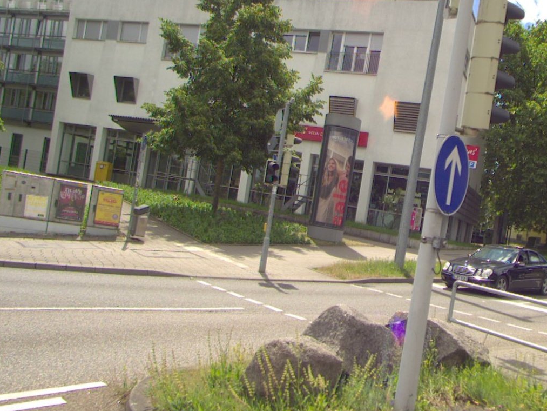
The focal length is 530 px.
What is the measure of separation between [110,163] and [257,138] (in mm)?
17767

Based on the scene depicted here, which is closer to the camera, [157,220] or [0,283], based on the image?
[0,283]

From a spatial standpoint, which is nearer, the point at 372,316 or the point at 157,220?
the point at 372,316

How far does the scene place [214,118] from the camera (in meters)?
20.4

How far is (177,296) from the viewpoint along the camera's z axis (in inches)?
370

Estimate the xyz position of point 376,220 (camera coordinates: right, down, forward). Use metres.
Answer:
(6.04, 0.86, 30.68)

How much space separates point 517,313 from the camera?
10.9 metres

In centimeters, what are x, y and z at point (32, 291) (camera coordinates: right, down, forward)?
(-354, 125, 875)

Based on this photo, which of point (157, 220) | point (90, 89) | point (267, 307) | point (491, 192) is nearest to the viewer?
point (267, 307)

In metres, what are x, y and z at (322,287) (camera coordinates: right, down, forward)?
(1.15, 1.86, 12.46)

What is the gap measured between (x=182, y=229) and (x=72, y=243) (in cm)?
483

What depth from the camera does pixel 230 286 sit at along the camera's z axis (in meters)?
11.2

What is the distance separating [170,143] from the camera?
21.7 meters

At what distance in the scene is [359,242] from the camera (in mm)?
21523

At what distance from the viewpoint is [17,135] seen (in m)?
52.1

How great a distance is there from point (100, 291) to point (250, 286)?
3.21 metres

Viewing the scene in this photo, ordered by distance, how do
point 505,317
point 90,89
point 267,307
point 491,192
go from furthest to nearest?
point 491,192
point 90,89
point 505,317
point 267,307

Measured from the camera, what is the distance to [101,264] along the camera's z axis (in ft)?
38.6

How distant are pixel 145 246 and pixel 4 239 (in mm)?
3094

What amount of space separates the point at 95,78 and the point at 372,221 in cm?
2076

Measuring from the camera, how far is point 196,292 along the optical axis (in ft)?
33.1

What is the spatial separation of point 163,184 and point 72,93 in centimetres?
853

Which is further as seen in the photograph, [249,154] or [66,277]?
[249,154]
